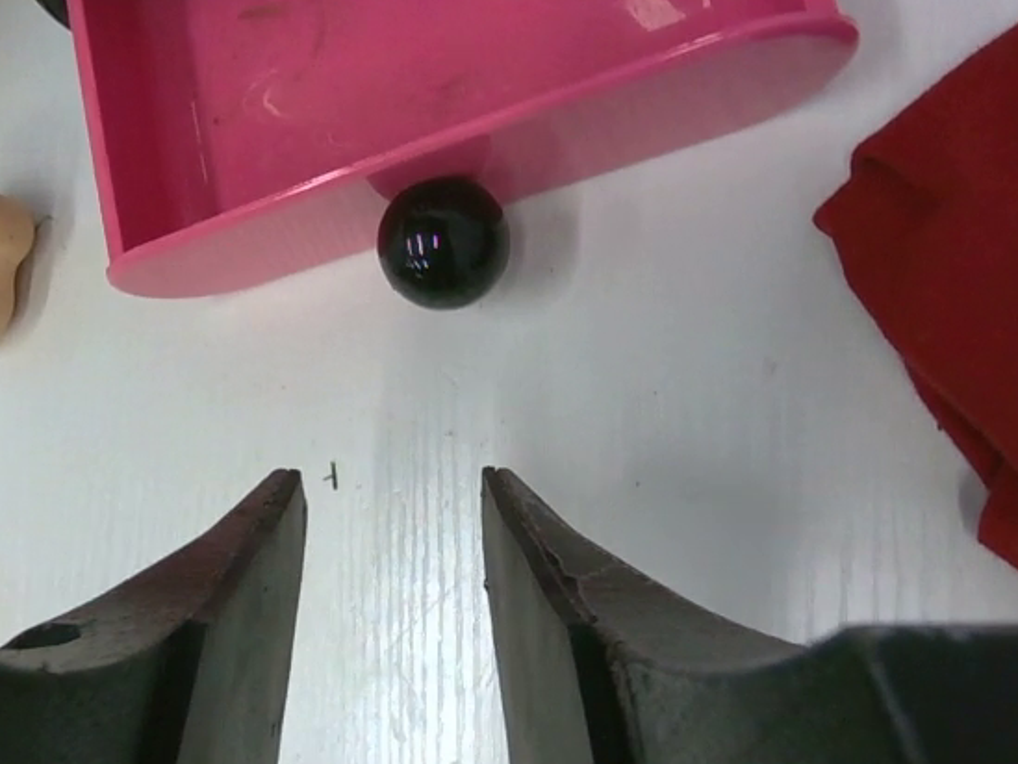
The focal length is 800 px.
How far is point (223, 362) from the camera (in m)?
0.23
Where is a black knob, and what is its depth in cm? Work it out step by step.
Pixel: (442, 229)
Edge pixels: (443, 178), (443, 308)
Span in pixels = 308 - 178 = 130 px
True span ≈ 2.9 cm
Depth = focal length · true span / span in pixels = 800 · 2.9 / 130 = 17.8 cm
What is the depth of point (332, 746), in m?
0.21
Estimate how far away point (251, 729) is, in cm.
9.6
